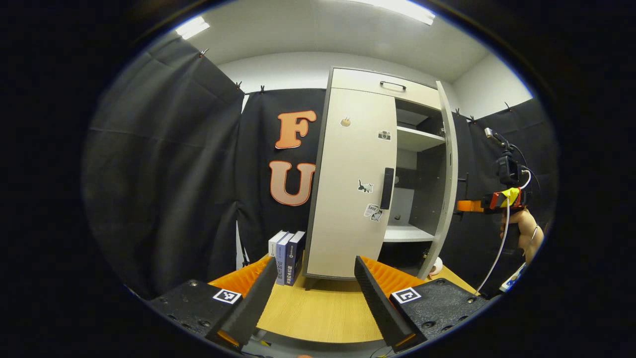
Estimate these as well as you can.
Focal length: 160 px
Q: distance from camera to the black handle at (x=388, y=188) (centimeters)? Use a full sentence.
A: The distance from the camera to the black handle at (x=388, y=188) is 46.4 centimeters.
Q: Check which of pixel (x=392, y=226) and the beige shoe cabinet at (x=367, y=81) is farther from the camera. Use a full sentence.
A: Between pixel (x=392, y=226) and the beige shoe cabinet at (x=367, y=81), the one lying at greater depth is pixel (x=392, y=226).
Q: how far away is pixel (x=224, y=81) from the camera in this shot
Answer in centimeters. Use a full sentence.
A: Pixel (x=224, y=81) lies at roughly 74.0 centimeters from the camera.
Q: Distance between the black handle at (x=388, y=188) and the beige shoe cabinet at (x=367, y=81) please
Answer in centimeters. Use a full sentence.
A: From the black handle at (x=388, y=188) to the beige shoe cabinet at (x=367, y=81) it is 49.9 centimeters.
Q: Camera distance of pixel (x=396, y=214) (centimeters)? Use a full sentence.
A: Pixel (x=396, y=214) lies at roughly 79.1 centimeters from the camera.
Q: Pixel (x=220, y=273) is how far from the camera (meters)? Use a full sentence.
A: Pixel (x=220, y=273) has a depth from the camera of 0.791 meters.
